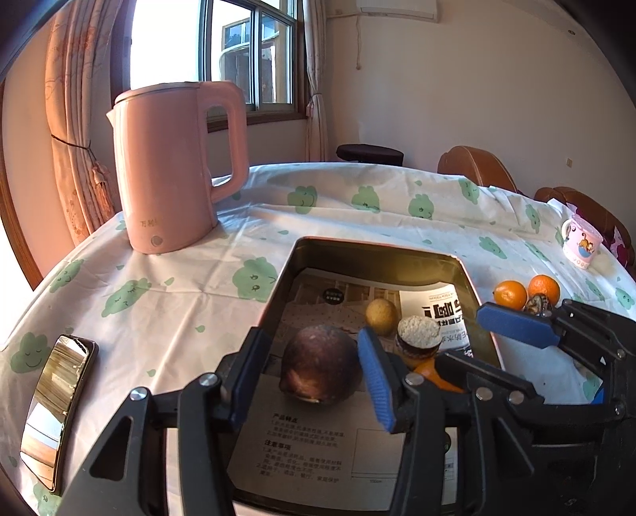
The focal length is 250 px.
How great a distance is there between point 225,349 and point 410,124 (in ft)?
8.406

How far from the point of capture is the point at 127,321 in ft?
0.596

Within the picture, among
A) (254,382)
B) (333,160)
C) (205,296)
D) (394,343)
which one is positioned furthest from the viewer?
(333,160)

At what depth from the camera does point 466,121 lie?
5.497ft

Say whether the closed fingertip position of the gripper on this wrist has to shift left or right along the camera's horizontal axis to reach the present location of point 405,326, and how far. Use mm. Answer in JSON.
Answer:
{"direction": "right", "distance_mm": 64}

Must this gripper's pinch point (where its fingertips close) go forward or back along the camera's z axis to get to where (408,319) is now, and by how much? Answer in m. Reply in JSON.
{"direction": "forward", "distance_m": 0.028}

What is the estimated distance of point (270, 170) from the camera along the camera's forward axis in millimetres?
374

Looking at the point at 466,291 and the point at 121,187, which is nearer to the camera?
the point at 466,291

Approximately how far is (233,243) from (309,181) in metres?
0.161

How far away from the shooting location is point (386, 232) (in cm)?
30.7

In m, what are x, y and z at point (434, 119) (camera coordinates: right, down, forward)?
(1.206, -1.491, 1.812)

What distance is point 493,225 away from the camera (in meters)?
0.341

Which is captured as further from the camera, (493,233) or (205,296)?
(493,233)

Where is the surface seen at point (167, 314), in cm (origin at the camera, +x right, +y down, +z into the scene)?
(-13.0, 3.9, 19.2)

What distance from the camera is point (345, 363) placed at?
0.117 m

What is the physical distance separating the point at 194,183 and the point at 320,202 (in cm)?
18.1

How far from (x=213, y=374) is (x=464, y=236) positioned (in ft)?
1.224

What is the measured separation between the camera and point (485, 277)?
0.235 metres

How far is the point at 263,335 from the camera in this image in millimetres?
111

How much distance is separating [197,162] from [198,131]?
4.1 centimetres

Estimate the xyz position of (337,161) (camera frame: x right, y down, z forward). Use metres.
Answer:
(0.271, -1.126, 2.299)

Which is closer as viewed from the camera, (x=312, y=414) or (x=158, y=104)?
(x=312, y=414)

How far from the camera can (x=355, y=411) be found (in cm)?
13.2

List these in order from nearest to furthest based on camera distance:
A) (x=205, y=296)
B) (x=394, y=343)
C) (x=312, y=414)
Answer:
1. (x=312, y=414)
2. (x=394, y=343)
3. (x=205, y=296)

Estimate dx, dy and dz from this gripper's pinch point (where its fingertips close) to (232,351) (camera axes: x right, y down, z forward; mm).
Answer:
(-58, 25, 36)

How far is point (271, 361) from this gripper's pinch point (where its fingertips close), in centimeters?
5.0

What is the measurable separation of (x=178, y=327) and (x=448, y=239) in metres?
0.345
